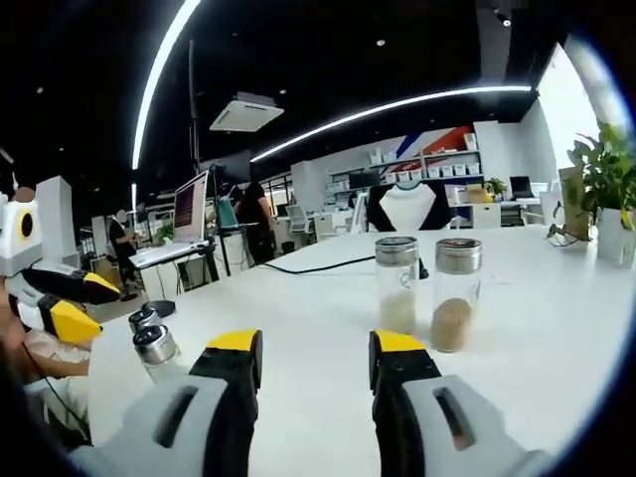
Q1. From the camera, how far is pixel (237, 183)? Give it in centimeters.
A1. Approx. 183.2 centimeters.

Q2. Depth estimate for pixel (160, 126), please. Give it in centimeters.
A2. Approx. 244.3 centimeters.

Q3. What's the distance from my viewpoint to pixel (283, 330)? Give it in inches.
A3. Approx. 11.6 inches.

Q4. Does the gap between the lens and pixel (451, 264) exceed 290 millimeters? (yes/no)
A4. No.

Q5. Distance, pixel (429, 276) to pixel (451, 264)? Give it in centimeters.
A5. Approx. 25.3 centimeters.

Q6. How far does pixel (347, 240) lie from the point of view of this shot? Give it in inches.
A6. Approx. 38.0 inches.

